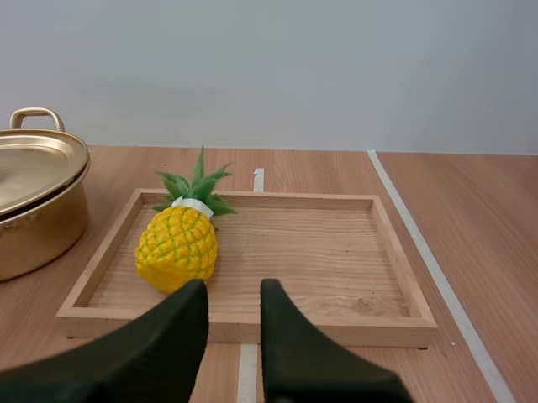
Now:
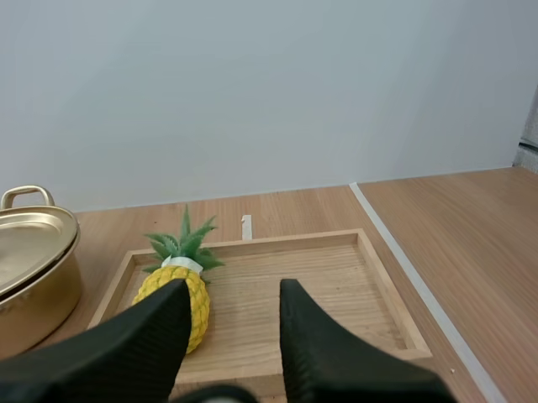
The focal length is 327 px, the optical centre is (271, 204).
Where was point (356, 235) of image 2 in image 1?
[370, 202]
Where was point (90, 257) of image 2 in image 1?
[97, 190]
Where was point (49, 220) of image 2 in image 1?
[58, 145]
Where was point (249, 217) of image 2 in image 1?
[262, 170]
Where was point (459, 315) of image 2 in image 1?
[465, 292]
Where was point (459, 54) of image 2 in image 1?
[512, 22]
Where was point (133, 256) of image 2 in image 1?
[141, 194]
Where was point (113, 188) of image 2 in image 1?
[125, 124]
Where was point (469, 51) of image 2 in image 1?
[524, 20]
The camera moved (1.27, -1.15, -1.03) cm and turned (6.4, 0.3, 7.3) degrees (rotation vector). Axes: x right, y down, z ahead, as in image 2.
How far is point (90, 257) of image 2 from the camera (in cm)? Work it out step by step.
Match in image 1: (97, 190)
Lens distortion: small
Corrected for the turn = (97, 190) rotated by (-6.4, -0.3, -7.3) degrees = (96, 249)
Disparity in y = 249 − 257 = -8 px, too small to triangulate
Depth by eye ≈ 39.2 cm
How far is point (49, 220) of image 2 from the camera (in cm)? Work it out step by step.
Match in image 1: (58, 145)
Lens distortion: small
Corrected for the turn = (58, 145) rotated by (-6.4, -0.3, -7.3) degrees = (54, 209)
Disparity in y = 209 − 220 = -11 px
Pixels from centre = 209 − 204 = 5 px
Depth = (focal length × move down − pixels from centre × move ahead) / disparity = (327 × (-1.15) − 5 × (-1.03)) / (-11) = (-376.05 − (-5.15)) / (-11) = -370.9 / (-11) = 33.7 cm
